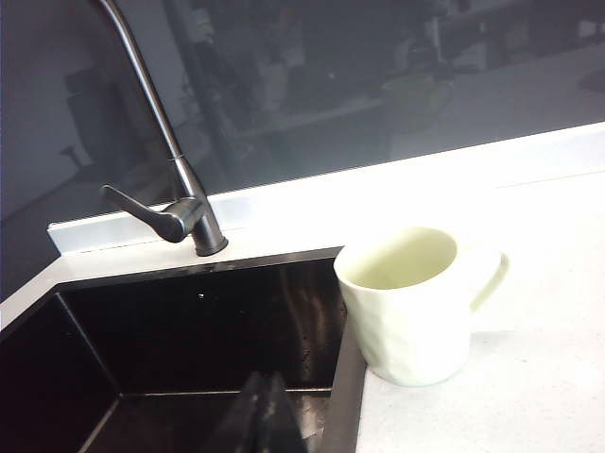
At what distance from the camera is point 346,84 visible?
1.822 feet

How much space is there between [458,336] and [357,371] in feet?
0.276

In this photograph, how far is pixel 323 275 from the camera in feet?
1.674

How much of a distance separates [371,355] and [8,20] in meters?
0.670

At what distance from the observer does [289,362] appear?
58.5cm

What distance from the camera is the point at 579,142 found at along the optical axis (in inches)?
19.98

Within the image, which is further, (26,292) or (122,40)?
(26,292)

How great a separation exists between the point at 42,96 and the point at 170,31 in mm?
245

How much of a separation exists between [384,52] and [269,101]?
0.161 metres

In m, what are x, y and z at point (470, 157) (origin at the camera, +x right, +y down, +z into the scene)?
(0.204, -0.086, 0.543)

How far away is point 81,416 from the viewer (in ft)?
2.064

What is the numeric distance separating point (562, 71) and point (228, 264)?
1.520ft

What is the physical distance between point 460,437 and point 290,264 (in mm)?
285

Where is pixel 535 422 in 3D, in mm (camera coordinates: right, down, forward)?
(139, 121, 264)

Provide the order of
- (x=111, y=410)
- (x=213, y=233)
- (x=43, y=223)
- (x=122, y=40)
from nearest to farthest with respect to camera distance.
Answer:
(x=122, y=40), (x=213, y=233), (x=111, y=410), (x=43, y=223)

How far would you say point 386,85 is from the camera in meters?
0.547

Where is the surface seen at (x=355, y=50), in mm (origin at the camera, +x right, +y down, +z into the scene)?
(59, -217, 534)

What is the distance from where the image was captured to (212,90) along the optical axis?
23.28 inches

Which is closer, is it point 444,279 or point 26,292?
point 444,279

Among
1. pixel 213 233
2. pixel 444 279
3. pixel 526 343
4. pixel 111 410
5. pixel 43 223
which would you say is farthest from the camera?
pixel 43 223

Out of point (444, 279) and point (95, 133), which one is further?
point (95, 133)

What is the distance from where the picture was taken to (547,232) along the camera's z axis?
1.410ft

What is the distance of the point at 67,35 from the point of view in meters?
0.595
